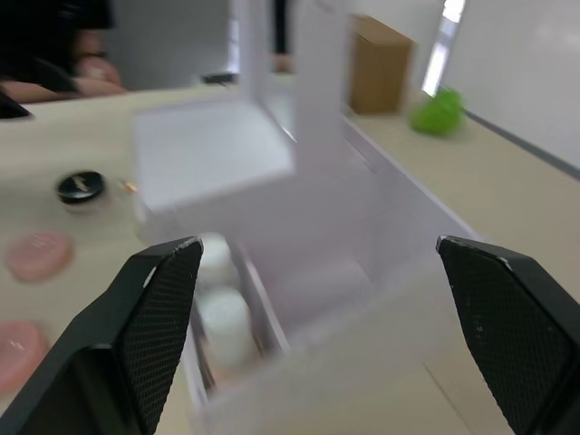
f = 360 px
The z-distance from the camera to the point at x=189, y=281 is 0.091 m.
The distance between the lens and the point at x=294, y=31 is 0.198 m.
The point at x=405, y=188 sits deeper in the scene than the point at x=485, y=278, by 0.184 m.
